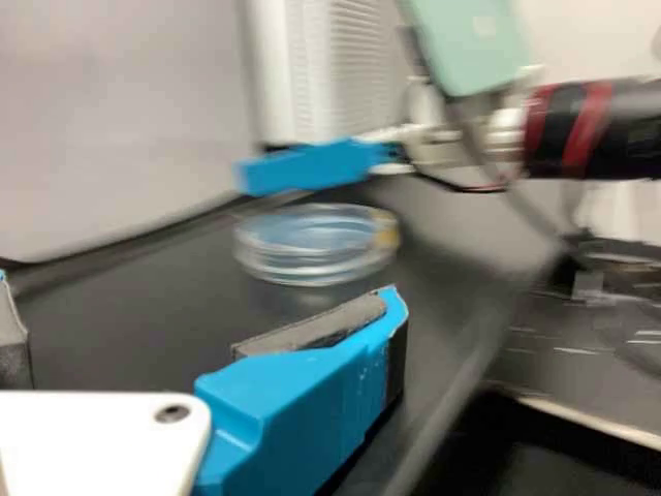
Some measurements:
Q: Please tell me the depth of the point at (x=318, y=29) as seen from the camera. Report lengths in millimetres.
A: About 462 mm
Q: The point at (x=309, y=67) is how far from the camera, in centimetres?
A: About 47.8 cm
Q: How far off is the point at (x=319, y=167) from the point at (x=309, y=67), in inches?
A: About 7.8 in
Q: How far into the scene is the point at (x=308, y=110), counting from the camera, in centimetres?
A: About 49.3 cm
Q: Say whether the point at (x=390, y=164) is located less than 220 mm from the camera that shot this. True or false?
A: False
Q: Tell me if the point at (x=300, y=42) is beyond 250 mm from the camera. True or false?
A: True
